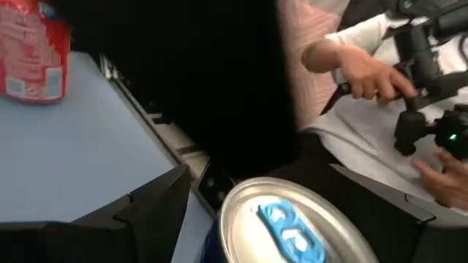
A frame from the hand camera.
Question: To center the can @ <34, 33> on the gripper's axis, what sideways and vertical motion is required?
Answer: 0.215 meters left, 0.070 meters up.

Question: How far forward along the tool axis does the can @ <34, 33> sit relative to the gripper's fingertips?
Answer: 0.160 meters.

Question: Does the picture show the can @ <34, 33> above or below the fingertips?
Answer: Above.

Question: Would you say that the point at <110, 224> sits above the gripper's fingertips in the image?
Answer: No.

